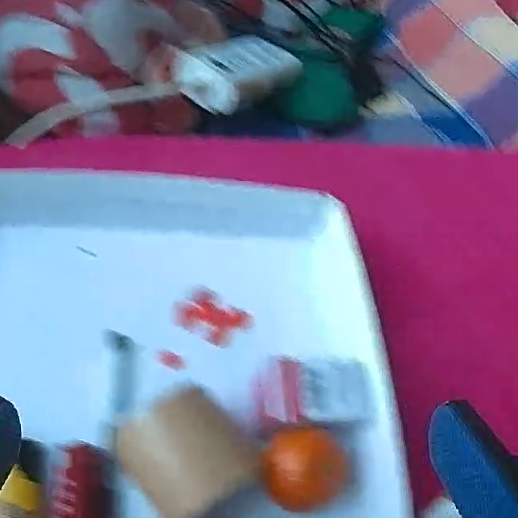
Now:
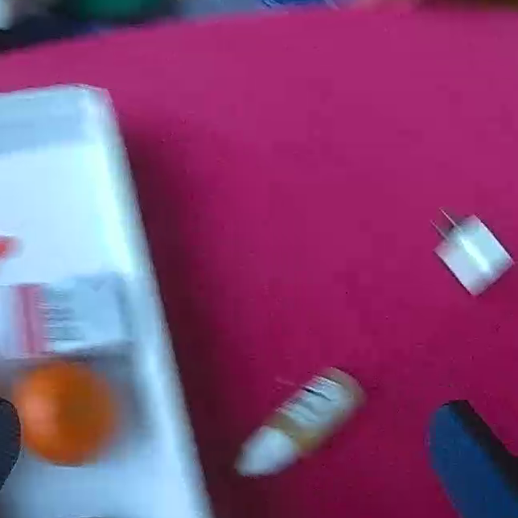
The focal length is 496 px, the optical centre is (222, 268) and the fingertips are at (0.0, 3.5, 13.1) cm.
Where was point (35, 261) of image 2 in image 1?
[266, 337]
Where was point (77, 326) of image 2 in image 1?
[325, 400]
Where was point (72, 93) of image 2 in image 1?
[317, 199]
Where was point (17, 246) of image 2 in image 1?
[250, 320]
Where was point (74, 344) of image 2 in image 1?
[322, 414]
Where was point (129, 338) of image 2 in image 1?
[364, 415]
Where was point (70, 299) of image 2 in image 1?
[321, 377]
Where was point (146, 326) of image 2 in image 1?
[378, 409]
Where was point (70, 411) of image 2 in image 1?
[313, 469]
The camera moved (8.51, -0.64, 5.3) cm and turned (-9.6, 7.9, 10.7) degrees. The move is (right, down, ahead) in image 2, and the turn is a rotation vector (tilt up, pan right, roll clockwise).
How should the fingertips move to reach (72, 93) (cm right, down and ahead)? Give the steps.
Match in image 1: (317, 199)
Lens distortion: too large to triangulate
Depth by eye ≈ 24.5 cm
Right of the camera ≈ -8.0 cm
Down from the camera ≈ -9.3 cm
Offset = (right, down, depth) - fingertips = (-8.0, -9.3, 24.5) - (0.0, 3.5, 13.1) = (-8.0, -12.8, 11.4) cm
Between the fingers? no
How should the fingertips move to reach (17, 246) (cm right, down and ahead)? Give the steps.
Match in image 1: (250, 320)
Lens distortion: too large to triangulate
Depth by eye ≈ 24.3 cm
Right of the camera ≈ -10.7 cm
Down from the camera ≈ -1.1 cm
Offset = (right, down, depth) - fingertips = (-10.7, -1.1, 24.3) - (0.0, 3.5, 13.1) = (-10.7, -4.6, 11.2) cm
Between the fingers? no
